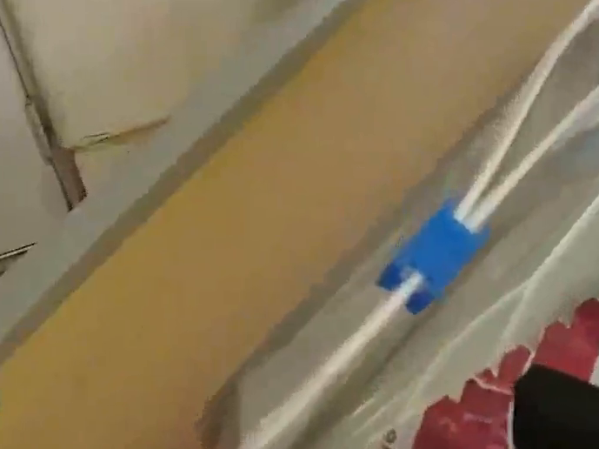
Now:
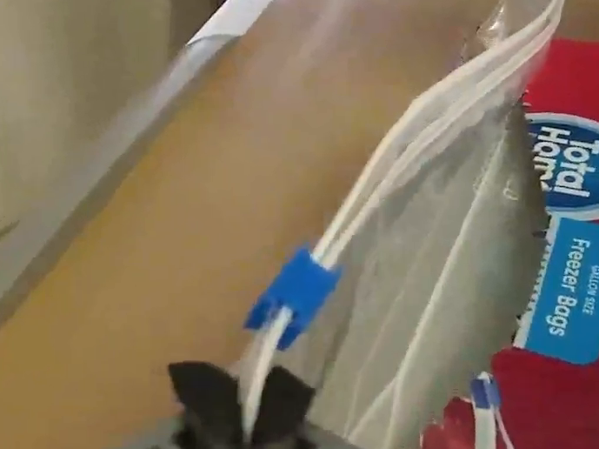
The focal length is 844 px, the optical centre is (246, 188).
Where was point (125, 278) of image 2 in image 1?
[300, 151]
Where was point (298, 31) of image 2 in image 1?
out of view
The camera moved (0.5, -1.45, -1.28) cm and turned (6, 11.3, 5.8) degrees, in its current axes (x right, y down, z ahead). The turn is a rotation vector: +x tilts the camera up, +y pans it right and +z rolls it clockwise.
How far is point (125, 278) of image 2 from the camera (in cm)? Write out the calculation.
Same point in image 1: (300, 151)
Lens distortion: small
Without the rotation = (300, 151) rotated by (-6, -11.3, -5.8) degrees = (133, 243)
Shift in y = 243 - 278 = -35 px
Pixels from centre = 243 - 188 = 55 px
Depth = (focal length * move down - pixels from centre * move ahead) / shift = (844 * (-1.45) - 55 * (-1.28)) / (-35) = (-1223.8 - (-70.4)) / (-35) = -1153.4 / (-35) = 33.0 cm
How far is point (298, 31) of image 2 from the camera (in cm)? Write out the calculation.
Same point in image 1: out of view, so can't triangulate
Depth ≈ 48.1 cm
